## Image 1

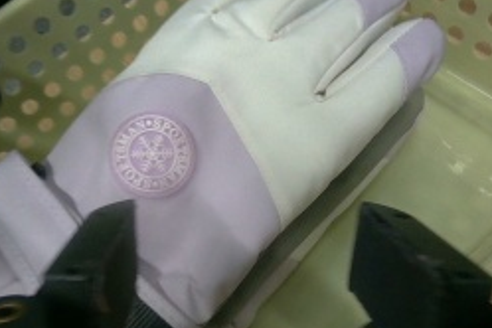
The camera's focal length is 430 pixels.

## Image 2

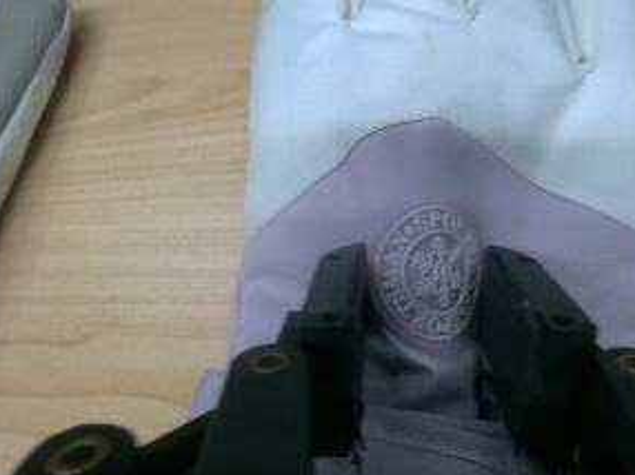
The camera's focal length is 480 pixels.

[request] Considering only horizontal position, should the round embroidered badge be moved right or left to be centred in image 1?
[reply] Right
